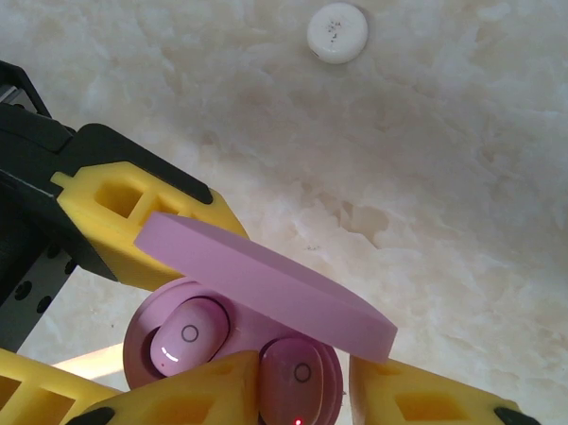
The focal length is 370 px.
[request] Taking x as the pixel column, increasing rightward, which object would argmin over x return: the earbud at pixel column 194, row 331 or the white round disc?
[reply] The earbud.
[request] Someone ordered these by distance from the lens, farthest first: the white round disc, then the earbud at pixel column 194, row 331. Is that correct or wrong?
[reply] Correct.
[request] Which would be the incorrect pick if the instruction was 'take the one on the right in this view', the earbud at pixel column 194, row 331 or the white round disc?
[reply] The earbud.
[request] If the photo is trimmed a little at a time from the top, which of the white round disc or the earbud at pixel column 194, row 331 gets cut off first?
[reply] The white round disc.
